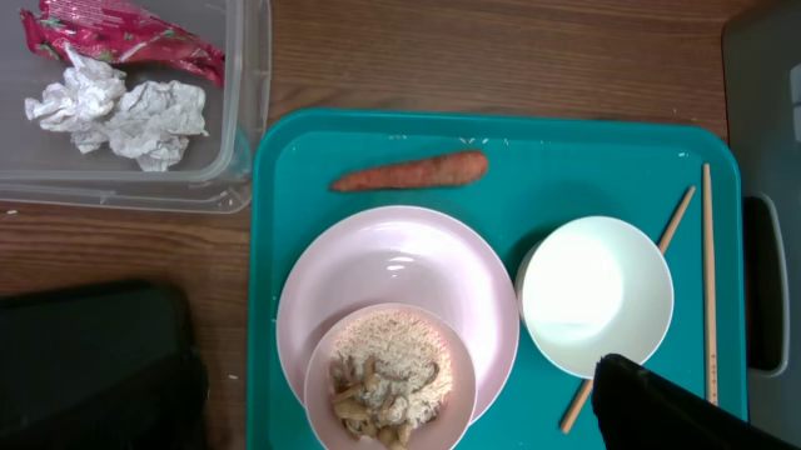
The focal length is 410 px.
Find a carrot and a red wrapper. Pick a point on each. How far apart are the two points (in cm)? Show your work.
Carrot: at (454, 169), depth ~ 31.2 cm
Red wrapper: at (113, 31), depth ~ 28.3 cm
Offset in the image plane ~ 26.1 cm
Depth offset = 31.2 - 28.3 = 2.9 cm
Straight-line distance = sqrt(offset in the image plane**2 + depth offset**2) = sqrt(26.1**2 + 2.9**2) = 26.3 cm
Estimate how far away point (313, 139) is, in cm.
32.8
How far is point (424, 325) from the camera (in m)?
0.315
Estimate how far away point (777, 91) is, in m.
0.330
